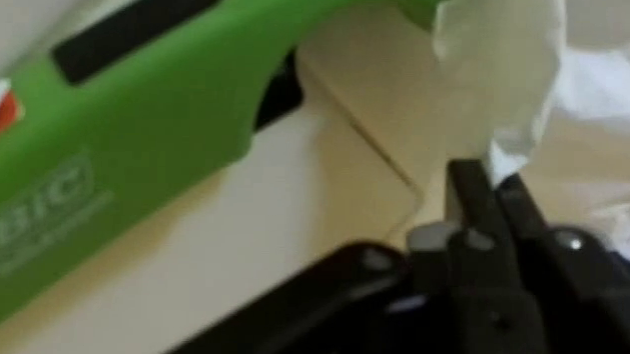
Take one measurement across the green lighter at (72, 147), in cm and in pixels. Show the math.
Real span ≈ 3.5 cm
Opposite edges: (17, 71), (130, 227)
Span in pixels = sqrt((130 - 17)^2 + (227 - 71)^2) = 193 px
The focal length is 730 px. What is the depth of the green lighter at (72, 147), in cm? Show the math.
Depth = focal length * real span / span in pixels = 730 * 3.5 / 193 = 13.2 cm
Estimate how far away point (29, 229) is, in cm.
12.7
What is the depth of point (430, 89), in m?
0.19
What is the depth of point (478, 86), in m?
0.17
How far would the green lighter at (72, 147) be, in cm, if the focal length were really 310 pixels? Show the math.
Depth = focal length * real span / span in pixels = 310 * 3.5 / 193 = 5.6 cm
